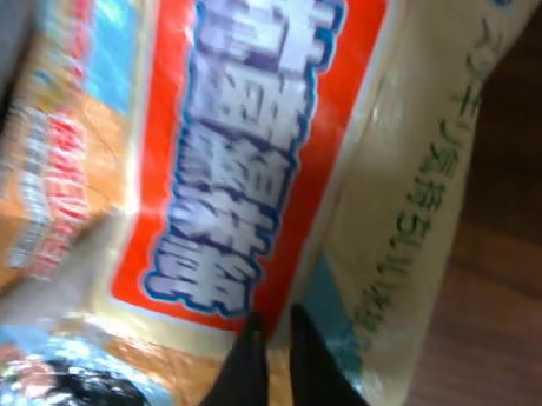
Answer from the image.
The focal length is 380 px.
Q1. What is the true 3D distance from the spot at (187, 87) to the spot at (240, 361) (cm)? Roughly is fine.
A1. 6 centimetres

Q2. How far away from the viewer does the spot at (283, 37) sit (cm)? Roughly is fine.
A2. 8 centimetres

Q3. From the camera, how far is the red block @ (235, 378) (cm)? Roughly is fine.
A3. not in view

